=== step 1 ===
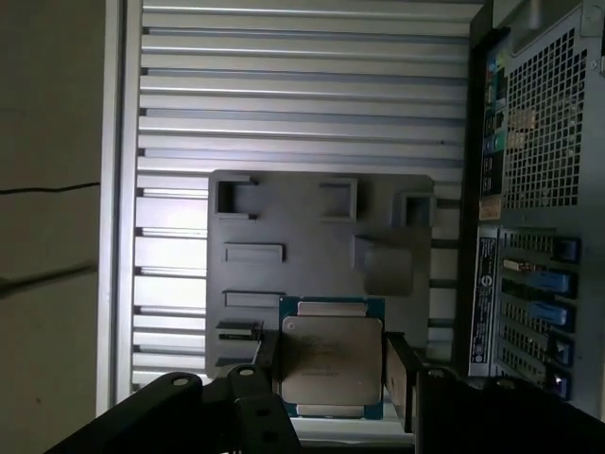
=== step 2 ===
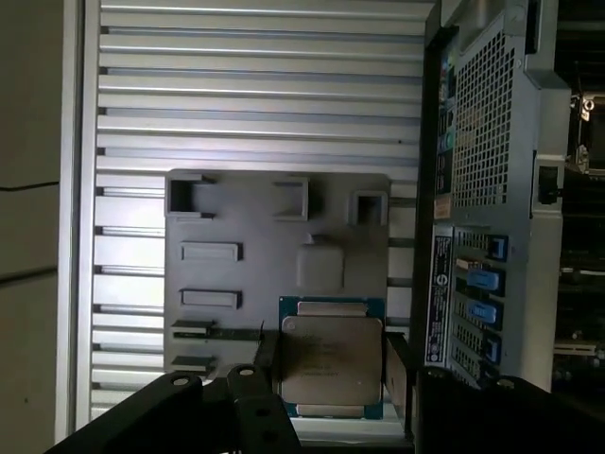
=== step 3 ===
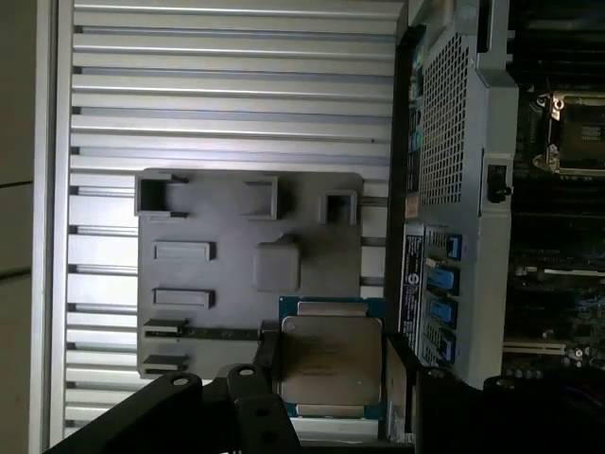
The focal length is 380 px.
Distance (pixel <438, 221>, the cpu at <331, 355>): 14.2 centimetres
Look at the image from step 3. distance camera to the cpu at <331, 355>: 15.8 centimetres
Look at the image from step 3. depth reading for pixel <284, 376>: 15.9 centimetres
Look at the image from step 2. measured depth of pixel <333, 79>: 36.4 centimetres
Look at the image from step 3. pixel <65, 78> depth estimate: 36.9 centimetres
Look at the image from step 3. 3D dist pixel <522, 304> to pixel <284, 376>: 28.3 centimetres
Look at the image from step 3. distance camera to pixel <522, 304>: 34.6 centimetres
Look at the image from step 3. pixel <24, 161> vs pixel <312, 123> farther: Pixel <24, 161>
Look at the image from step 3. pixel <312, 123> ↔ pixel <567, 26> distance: 24.5 centimetres
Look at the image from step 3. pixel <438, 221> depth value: 25.7 centimetres
